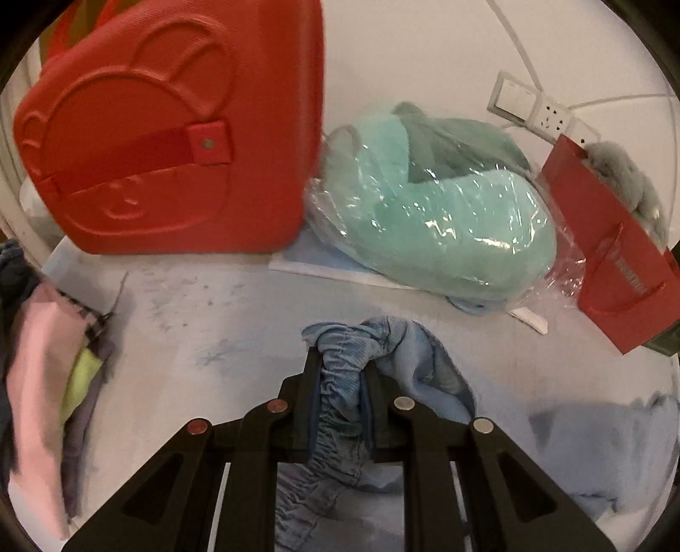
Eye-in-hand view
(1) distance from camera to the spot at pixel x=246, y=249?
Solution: 21.4 cm
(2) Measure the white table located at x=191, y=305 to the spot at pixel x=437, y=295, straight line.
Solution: 22.3 cm
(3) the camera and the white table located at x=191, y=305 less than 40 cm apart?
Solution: yes
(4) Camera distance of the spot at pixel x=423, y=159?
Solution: 16.8 cm
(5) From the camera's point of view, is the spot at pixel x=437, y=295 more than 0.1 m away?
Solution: yes
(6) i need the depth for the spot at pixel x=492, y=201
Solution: 15.1 cm
